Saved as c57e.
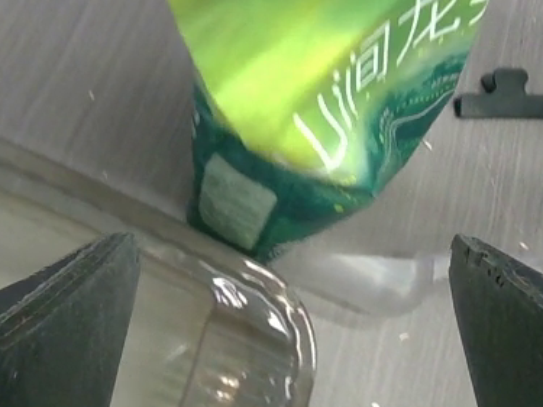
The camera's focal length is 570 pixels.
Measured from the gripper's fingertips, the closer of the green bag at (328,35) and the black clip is the green bag.
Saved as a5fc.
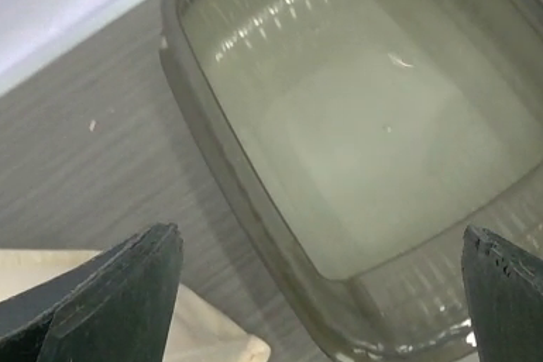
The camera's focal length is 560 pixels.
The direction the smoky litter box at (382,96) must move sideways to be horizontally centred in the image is left.
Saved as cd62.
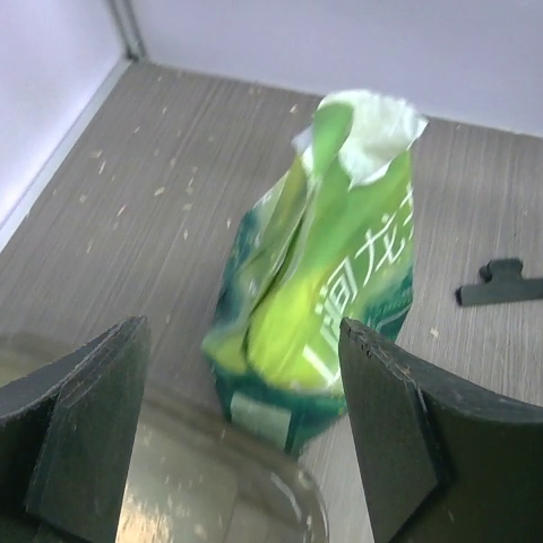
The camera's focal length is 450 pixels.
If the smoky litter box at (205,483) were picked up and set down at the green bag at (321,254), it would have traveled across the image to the right.
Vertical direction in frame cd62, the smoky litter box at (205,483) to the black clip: up.
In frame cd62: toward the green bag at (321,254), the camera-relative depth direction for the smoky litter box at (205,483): closer
